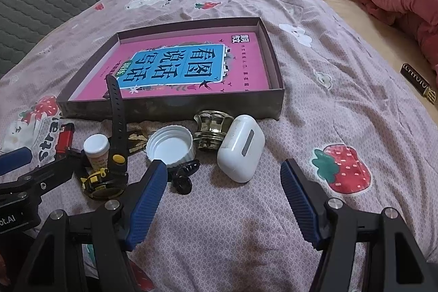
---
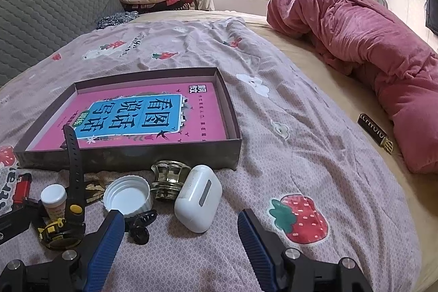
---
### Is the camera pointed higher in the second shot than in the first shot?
yes

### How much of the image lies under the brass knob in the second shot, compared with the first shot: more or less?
less

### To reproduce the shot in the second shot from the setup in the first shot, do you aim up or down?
up

